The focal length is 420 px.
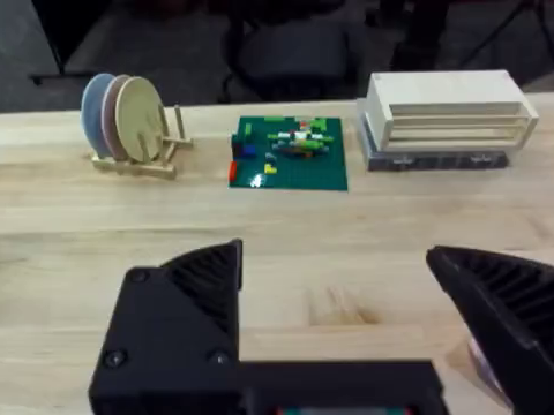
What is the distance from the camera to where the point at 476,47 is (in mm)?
2637

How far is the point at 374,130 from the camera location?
58.9cm

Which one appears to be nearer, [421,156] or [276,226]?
[276,226]

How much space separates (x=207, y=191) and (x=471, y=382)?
0.370m

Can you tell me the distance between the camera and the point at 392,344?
16.83 inches

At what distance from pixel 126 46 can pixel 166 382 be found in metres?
2.971

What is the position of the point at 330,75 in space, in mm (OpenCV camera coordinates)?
(198, -493, 1599)

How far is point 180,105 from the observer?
221.6 centimetres

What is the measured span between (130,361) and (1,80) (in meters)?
2.939

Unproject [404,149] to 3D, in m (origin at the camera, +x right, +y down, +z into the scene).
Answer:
(0.166, -0.077, 0.570)

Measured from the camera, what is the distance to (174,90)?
2321mm

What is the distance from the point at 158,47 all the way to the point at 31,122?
2.209 m

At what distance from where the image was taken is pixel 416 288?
1.549 ft

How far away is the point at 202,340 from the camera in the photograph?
10.5 centimetres

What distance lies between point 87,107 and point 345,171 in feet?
1.168

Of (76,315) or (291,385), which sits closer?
(291,385)

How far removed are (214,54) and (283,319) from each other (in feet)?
8.034

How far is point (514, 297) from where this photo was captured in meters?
0.142

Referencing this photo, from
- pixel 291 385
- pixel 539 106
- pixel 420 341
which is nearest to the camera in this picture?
pixel 291 385

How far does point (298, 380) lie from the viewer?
0.091 metres

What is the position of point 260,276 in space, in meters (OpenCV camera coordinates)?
(-0.019, 0.078, 0.476)

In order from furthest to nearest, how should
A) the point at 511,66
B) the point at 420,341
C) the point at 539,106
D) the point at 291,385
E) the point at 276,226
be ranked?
the point at 511,66 → the point at 539,106 → the point at 276,226 → the point at 420,341 → the point at 291,385

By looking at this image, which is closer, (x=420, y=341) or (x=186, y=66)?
(x=420, y=341)
